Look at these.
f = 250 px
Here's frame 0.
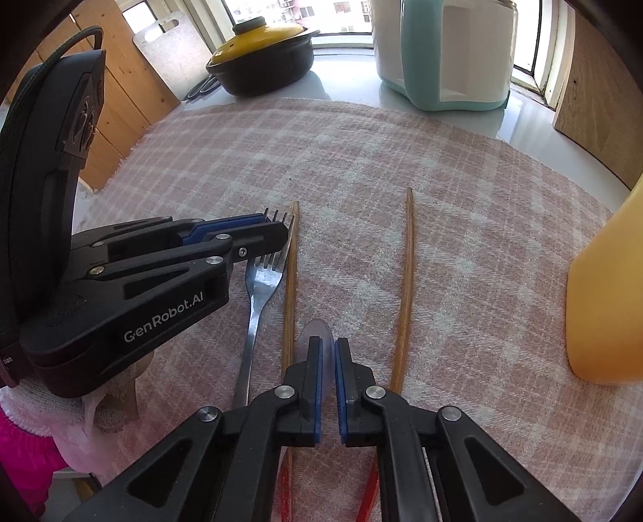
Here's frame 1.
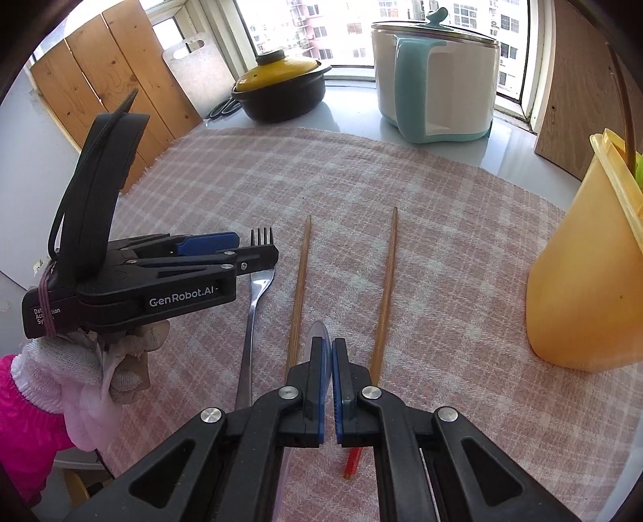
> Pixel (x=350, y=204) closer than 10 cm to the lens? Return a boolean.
False
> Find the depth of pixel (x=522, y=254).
Roughly 16.8 cm.
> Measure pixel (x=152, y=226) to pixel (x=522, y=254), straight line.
Roughly 45.2 cm.
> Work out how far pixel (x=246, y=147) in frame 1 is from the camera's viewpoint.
Roughly 32.4 cm.
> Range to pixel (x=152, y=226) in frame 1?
Roughly 29.5 cm.
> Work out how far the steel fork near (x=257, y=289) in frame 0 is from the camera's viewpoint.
Roughly 15.6 cm.
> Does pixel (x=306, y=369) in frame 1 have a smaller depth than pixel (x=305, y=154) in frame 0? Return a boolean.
True
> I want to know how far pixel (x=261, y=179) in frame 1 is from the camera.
Roughly 27.6 cm.
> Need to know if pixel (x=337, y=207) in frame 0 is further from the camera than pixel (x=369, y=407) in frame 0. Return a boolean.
True
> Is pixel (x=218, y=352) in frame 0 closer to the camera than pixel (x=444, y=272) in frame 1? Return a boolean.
True
